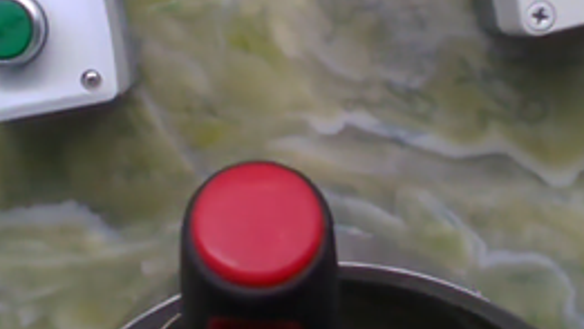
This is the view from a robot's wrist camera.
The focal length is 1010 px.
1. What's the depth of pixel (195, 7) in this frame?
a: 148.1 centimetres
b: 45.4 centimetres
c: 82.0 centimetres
b: 45.4 centimetres
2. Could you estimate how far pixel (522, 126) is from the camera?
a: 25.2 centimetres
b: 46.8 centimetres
b: 46.8 centimetres
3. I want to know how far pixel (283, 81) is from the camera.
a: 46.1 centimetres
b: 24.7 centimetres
a: 46.1 centimetres
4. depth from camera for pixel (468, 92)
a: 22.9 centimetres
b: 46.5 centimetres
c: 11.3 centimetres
b: 46.5 centimetres
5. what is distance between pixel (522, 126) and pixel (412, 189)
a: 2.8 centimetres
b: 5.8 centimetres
b: 5.8 centimetres
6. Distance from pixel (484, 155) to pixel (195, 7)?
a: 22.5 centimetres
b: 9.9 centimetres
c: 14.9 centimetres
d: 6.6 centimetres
c: 14.9 centimetres
